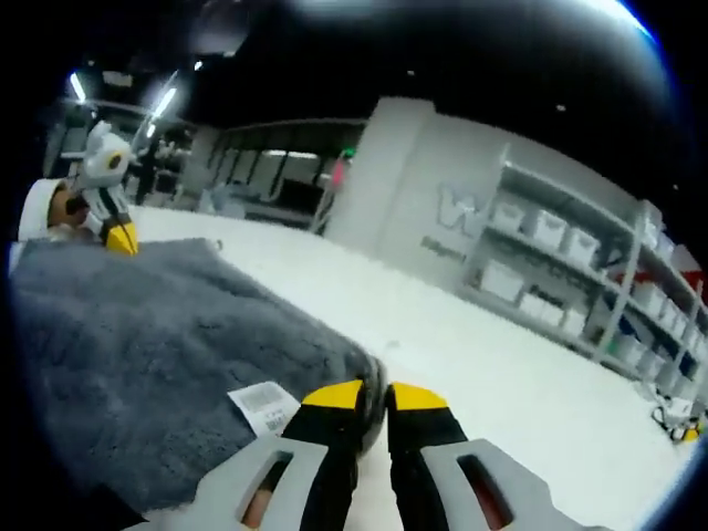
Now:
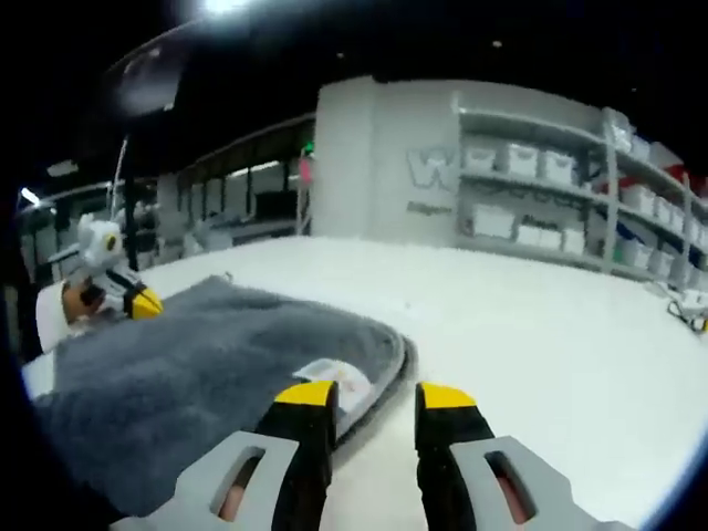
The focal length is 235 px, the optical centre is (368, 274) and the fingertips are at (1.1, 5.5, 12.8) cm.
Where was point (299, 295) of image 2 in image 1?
[281, 293]
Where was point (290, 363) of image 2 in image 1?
[232, 376]
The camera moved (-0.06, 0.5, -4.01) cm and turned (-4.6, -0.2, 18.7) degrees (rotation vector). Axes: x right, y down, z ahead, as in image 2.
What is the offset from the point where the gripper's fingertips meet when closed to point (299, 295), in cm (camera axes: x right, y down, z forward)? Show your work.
Same point in image 1: (281, 293)
Lens distortion: small
With the camera's turn undone = (281, 293) rotated by (4.6, 0.2, -18.7) degrees = (290, 301)
Disparity in x = 290 - 299 = -9 px, too small to triangulate
Depth: about 35.1 cm
Right of the camera: about -10.7 cm
Down from the camera: about 3.4 cm
From the fingertips = (right, down, depth) - fingertips = (-10.7, 3.4, 35.1) - (1.1, 5.5, 12.8) = (-11.8, -2.1, 22.3) cm
Would closing now pinch that exact spot? no
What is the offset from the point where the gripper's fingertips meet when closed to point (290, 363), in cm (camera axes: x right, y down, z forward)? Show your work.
Same point in image 1: (232, 376)
Lens distortion: too large to triangulate
Depth: about 17.5 cm
Right of the camera: about -6.4 cm
Down from the camera: about 7.3 cm
From the fingertips = (right, down, depth) - fingertips = (-6.4, 7.3, 17.5) - (1.1, 5.5, 12.8) = (-7.5, 1.8, 4.7) cm
Would closing now pinch that exact spot? no
